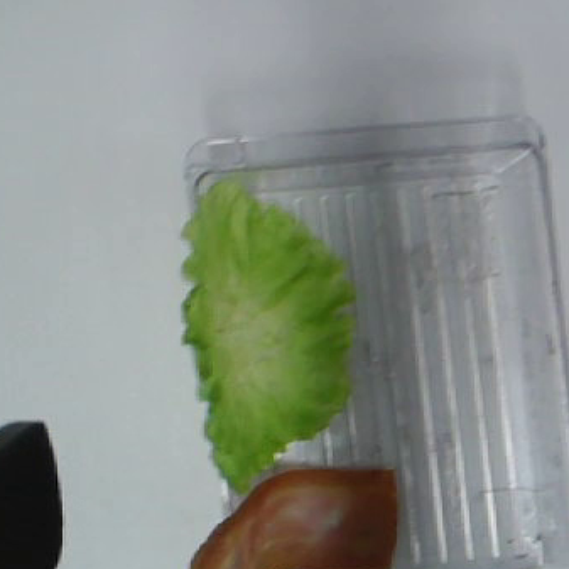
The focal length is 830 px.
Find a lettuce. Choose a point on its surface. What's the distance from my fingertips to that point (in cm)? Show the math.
Where the fingertips would meet: pixel (379, 475), depth ≈ 12.1 cm
Lettuce: pixel (269, 323), depth ≈ 33.8 cm
Forward = object depth - fingertip depth = 33.8 - 12.1 = 21.7 cm
Right of the fingertips ≈ -4.5 cm
Down from the fingertips ≈ -0.5 cm
Distance = √(forward² + right² + down²) = √(21.7² + (-4.5)² + (-0.5)²) = 22.2 cm
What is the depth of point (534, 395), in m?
0.358
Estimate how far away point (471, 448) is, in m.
0.356
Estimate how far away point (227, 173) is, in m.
0.349
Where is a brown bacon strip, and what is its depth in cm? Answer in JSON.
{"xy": [313, 520], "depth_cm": 34.2}
